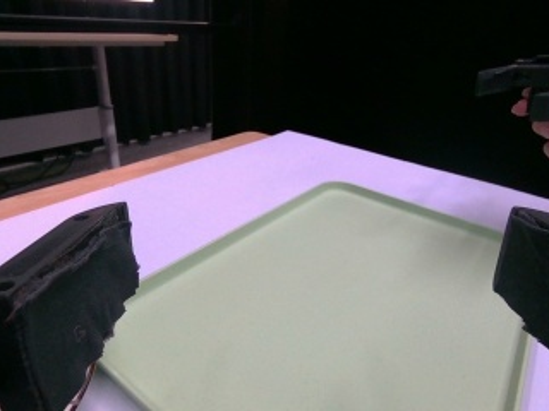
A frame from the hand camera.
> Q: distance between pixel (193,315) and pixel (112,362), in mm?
~65 mm
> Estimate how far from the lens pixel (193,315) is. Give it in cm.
~29.1 cm
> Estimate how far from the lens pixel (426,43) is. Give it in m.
~0.854 m
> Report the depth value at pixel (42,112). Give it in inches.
~80.2 in
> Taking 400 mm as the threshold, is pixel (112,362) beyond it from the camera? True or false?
false
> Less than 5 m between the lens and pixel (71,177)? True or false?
true
